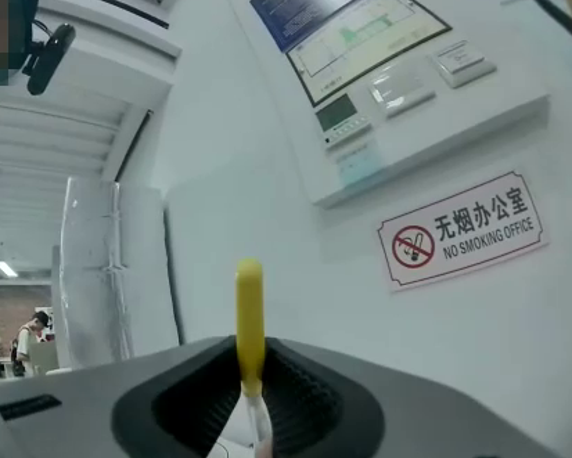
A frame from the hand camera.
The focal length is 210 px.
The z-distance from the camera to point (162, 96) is thirty-nine inches.
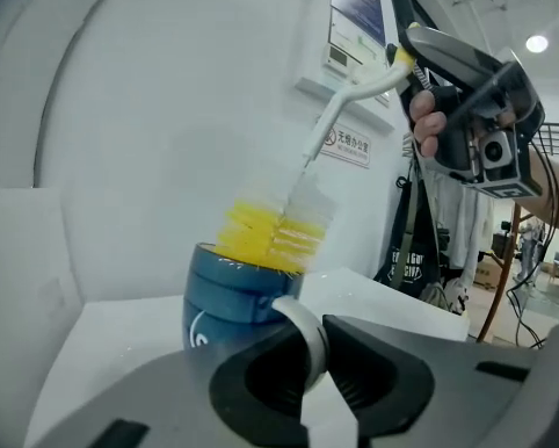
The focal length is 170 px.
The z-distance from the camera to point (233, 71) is fourteen inches.
